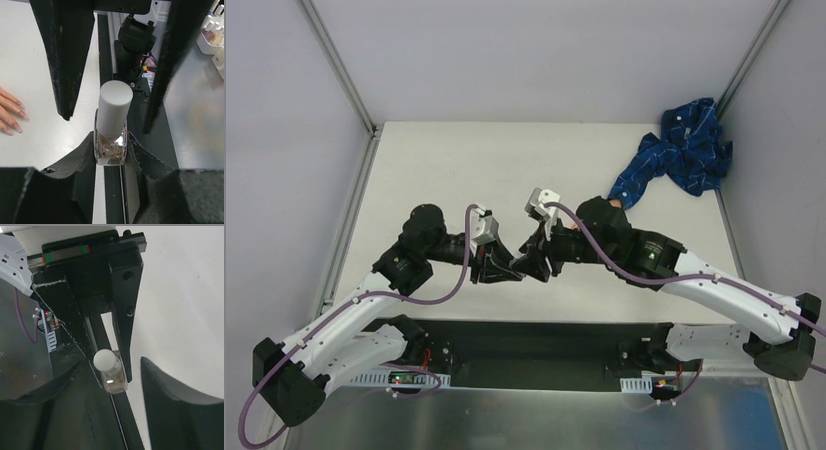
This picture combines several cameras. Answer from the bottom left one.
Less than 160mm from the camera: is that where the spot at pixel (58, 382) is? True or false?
True.
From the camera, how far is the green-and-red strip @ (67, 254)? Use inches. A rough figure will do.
4in.
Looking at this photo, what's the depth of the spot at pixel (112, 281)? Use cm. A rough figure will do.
12cm.
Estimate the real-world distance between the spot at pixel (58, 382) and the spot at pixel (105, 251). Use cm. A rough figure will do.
8cm.
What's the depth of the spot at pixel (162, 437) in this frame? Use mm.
80mm.
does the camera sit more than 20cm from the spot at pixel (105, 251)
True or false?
False.
